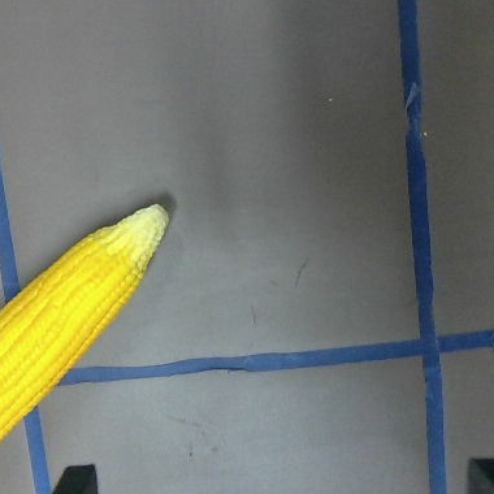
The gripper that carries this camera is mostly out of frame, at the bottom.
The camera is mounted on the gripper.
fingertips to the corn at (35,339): 19.7 centimetres
